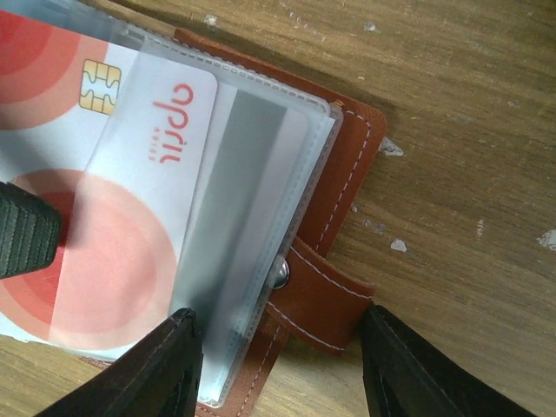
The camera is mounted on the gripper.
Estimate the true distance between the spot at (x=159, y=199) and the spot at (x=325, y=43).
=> 58 millimeters
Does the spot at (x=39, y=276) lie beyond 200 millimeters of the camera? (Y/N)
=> N
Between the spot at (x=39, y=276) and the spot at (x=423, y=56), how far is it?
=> 117 millimeters
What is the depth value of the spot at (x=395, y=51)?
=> 84 millimeters
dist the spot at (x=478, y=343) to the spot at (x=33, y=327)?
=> 127 millimeters
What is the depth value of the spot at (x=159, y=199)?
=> 85 millimeters
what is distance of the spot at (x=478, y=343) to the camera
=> 93 millimeters
